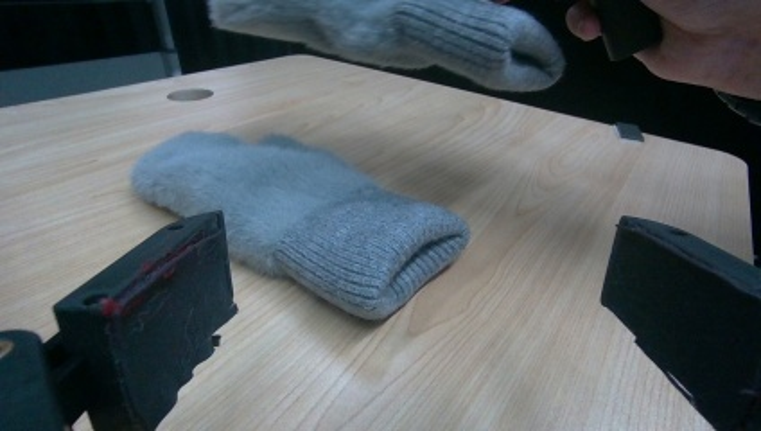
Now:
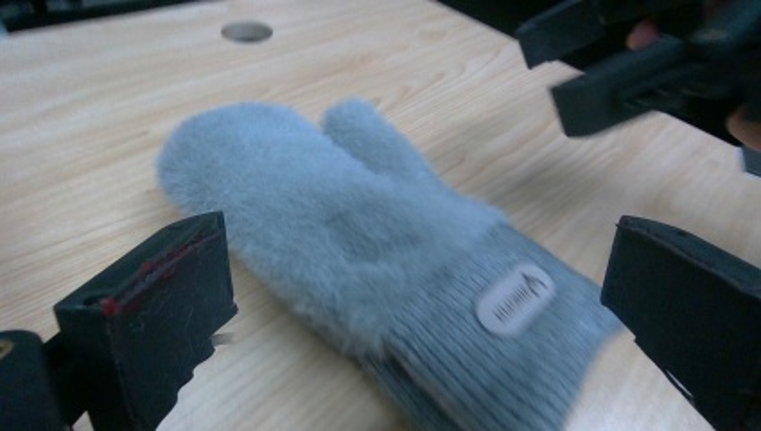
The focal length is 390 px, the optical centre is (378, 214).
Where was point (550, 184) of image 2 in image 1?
[458, 159]
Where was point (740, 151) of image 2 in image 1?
[615, 127]
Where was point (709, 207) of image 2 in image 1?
[593, 160]
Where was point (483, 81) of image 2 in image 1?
[398, 106]
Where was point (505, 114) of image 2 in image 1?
[417, 122]
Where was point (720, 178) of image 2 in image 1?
[601, 144]
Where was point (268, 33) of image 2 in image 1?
[209, 94]
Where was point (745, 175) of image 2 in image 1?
[621, 140]
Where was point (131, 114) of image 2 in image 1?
[82, 151]
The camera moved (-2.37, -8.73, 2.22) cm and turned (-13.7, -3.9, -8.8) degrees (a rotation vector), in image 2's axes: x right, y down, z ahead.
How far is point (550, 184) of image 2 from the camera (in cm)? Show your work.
Same point in image 1: (458, 159)
Lens distortion: small
Corrected for the turn = (458, 159) rotated by (13.7, 3.9, 8.8) degrees = (508, 74)
Disparity in y = 74 - 184 = -110 px
Pixels from centre = 74 - 214 = -140 px
Depth = (focal length · move down - pixels from centre · move ahead) / disparity = (390 · (-8.73) - (-140) · 2.22) / (-110) = (-3404.7 - (-310.8)) / (-110) = -3093.9 / (-110) = 28.1 cm
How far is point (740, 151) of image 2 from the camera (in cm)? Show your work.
Same point in image 1: (615, 127)
Lens distortion: small
Corrected for the turn = (615, 127) rotated by (13.7, 3.9, 8.8) degrees = (693, 61)
Disparity in y = 61 - 151 = -90 px
Pixels from centre = 61 - 214 = -153 px
Depth = (focal length · move down - pixels from centre · move ahead) / disparity = (390 · (-8.73) - (-153) · 2.22) / (-90) = (-3404.7 - (-339.66)) / (-90) = -3065.04 / (-90) = 34.1 cm
